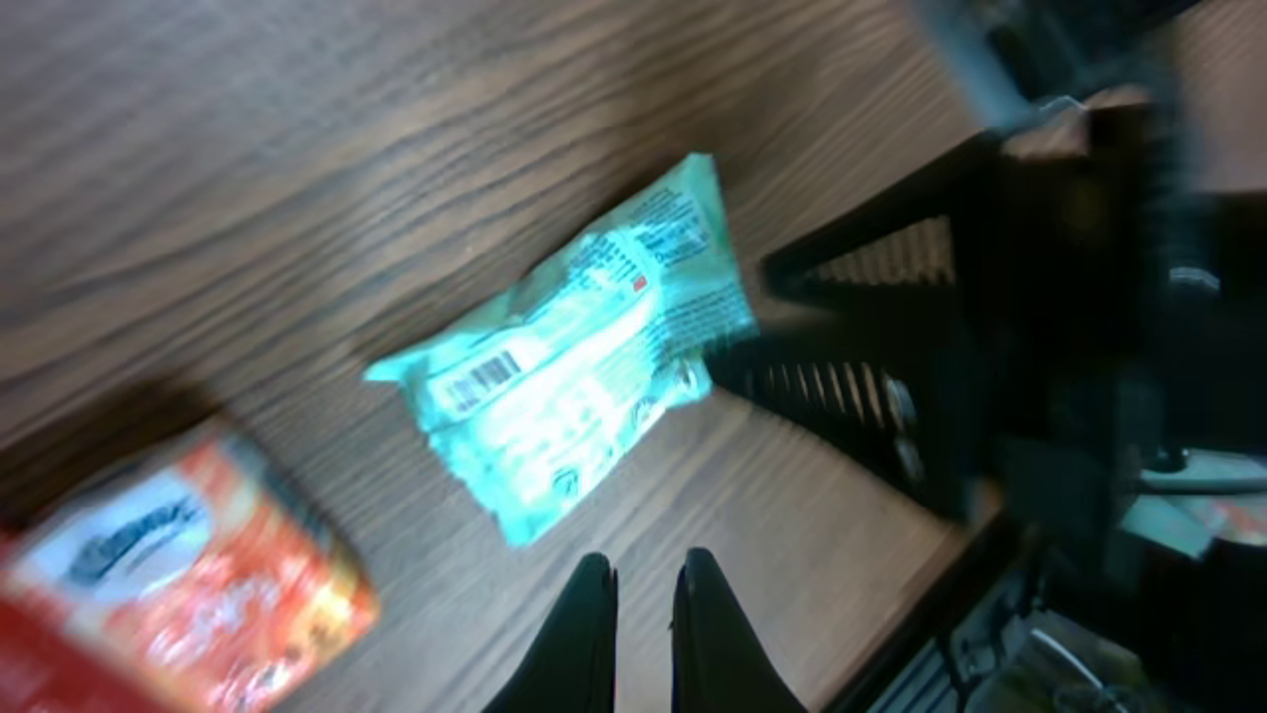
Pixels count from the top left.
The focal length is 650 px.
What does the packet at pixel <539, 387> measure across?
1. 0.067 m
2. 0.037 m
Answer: 1
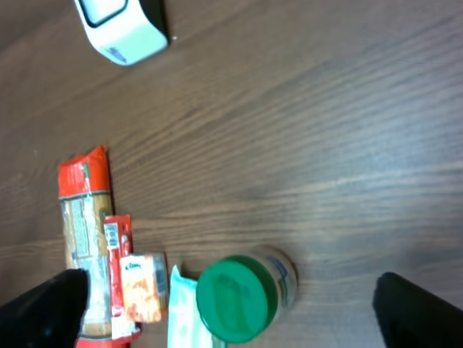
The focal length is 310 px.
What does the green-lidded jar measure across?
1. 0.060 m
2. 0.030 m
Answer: 1
